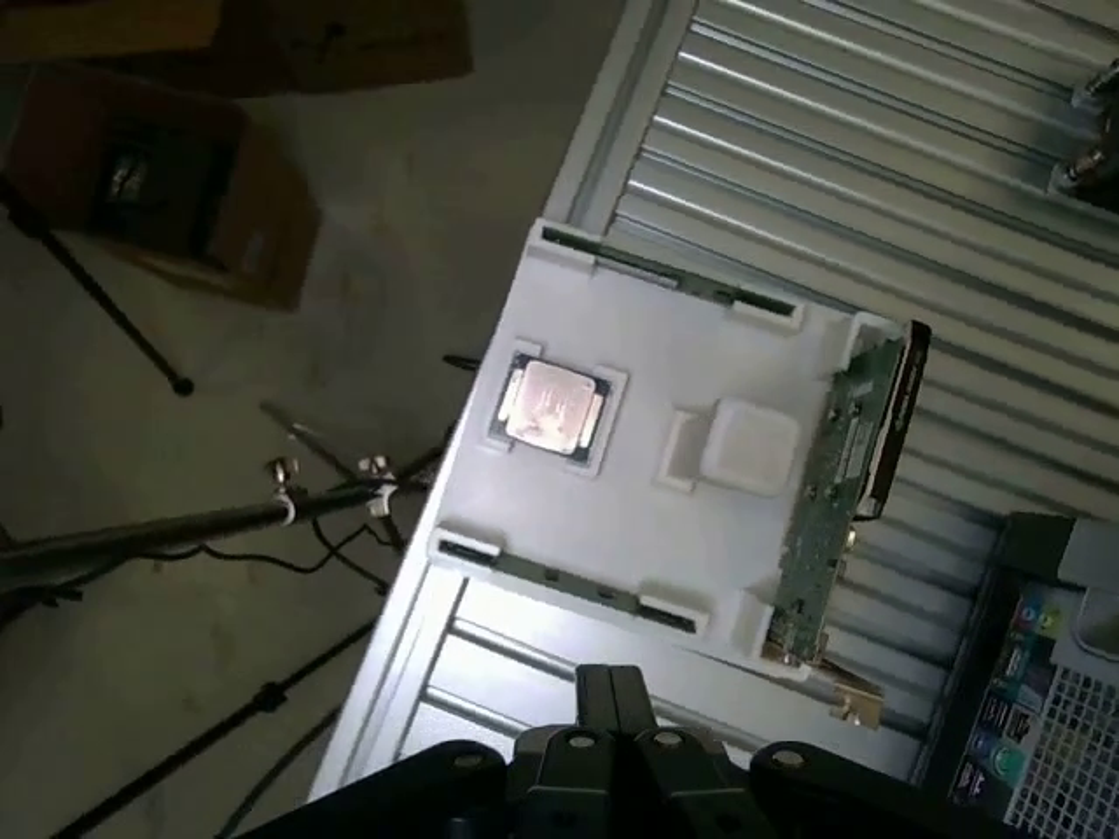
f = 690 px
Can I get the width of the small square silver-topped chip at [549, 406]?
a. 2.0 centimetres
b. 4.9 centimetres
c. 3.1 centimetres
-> b
